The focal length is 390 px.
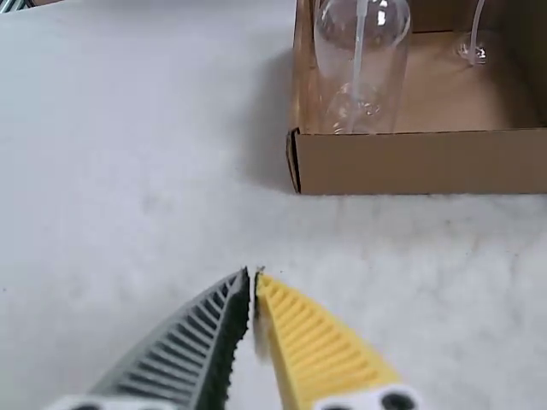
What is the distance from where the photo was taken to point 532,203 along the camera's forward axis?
7.99 inches

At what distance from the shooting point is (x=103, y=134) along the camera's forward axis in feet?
0.885

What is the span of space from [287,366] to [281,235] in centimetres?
12.2

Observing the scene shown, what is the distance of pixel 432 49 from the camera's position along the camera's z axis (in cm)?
28.6

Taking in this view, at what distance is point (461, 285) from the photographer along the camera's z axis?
18.3 cm

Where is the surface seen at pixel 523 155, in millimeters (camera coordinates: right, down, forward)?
(116, -24, 180)

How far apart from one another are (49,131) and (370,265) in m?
0.241

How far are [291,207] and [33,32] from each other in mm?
319

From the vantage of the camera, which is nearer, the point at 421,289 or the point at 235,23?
the point at 421,289

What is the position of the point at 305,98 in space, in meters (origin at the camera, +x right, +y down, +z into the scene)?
(0.018, -0.062, 0.222)

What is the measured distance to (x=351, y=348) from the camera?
93 mm

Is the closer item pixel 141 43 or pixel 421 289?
pixel 421 289

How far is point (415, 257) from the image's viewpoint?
0.634 ft

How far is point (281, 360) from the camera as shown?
9.3cm

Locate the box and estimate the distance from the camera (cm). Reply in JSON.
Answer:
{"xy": [419, 163], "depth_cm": 18.8}

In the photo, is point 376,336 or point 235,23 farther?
point 235,23

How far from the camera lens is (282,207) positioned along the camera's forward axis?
219 millimetres

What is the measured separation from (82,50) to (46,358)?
260 mm
